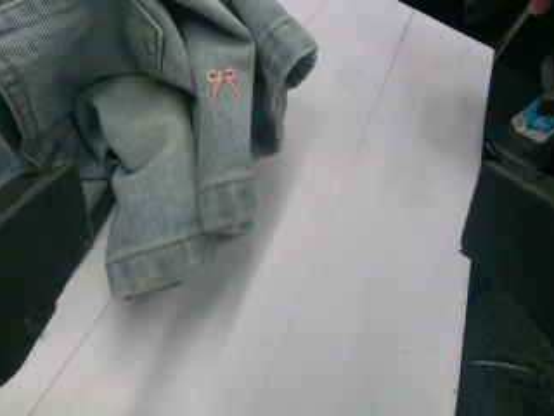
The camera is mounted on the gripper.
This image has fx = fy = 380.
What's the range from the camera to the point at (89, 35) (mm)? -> 170mm
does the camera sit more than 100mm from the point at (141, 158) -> Yes
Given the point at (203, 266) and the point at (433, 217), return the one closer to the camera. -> The point at (203, 266)
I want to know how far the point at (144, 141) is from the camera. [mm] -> 171mm
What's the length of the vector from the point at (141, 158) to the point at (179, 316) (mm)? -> 87mm
